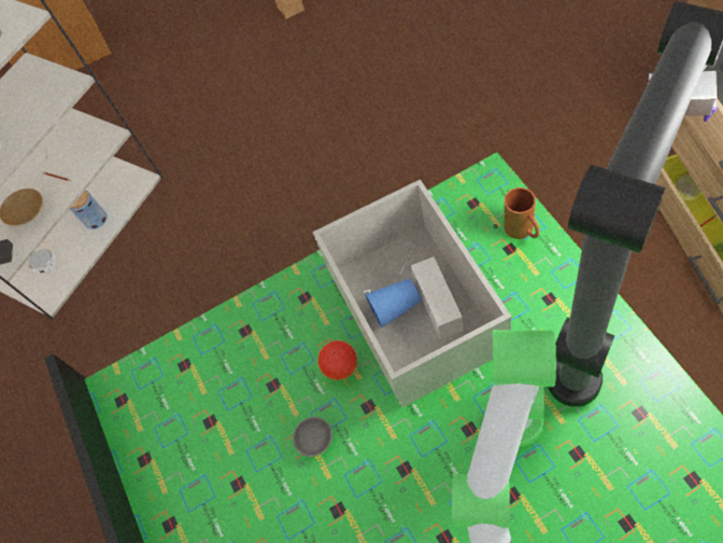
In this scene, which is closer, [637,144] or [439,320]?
[637,144]

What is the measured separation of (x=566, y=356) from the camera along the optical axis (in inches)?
51.08

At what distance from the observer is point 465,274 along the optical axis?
1.545 m

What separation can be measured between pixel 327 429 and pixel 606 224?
2.759 ft

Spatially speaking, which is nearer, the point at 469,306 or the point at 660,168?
the point at 660,168

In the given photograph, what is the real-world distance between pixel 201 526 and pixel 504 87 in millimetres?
1916

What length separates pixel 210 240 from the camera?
257.3 centimetres

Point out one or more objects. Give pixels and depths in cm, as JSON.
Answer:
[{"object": "mug", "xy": [520, 221], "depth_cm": 159.4}, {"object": "cup", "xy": [393, 301], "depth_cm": 155.2}, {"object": "block", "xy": [437, 297], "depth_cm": 153.8}, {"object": "bowl", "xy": [312, 436], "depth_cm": 151.0}]

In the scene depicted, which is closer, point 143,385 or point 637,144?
point 637,144

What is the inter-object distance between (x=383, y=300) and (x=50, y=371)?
2.329 feet

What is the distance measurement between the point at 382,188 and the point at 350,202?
125 millimetres

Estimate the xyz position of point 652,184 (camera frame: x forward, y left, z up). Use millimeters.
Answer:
(842, -345, 103)

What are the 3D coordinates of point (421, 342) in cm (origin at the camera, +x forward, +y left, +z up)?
(157.3, -13.0, -15.3)

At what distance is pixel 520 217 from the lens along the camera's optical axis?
157.9 centimetres

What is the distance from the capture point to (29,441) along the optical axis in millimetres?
2314

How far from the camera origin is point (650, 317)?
85.45 inches

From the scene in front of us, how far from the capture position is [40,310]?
2460 mm

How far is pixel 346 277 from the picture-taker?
5.518ft
